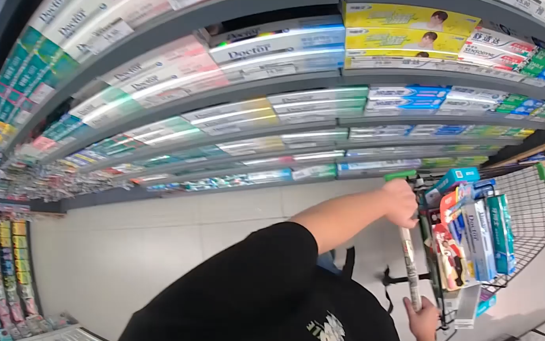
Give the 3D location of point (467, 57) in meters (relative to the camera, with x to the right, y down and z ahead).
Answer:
(0.380, -0.248, 0.331)

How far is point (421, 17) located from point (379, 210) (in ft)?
1.202

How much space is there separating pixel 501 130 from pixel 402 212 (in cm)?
74.1

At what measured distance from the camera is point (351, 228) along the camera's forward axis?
368 millimetres

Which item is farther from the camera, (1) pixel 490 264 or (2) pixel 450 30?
(1) pixel 490 264

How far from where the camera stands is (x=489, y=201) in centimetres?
47.8

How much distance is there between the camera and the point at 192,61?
0.391m

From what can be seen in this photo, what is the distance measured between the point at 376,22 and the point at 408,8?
5.9cm

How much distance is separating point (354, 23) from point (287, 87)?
0.761 ft

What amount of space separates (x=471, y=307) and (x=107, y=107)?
3.665 feet

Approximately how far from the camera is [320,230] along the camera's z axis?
1.061 ft

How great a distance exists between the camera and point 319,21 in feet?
1.113

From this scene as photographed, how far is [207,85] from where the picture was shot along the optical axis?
1.570ft

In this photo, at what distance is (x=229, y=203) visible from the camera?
1.659 metres

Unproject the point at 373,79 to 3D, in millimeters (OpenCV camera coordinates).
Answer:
(218, -208, 480)

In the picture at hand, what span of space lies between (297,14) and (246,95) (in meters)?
0.239

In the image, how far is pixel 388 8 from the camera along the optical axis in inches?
10.62

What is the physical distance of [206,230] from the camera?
5.385 feet

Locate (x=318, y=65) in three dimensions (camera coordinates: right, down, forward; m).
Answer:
(0.080, -0.202, 0.424)
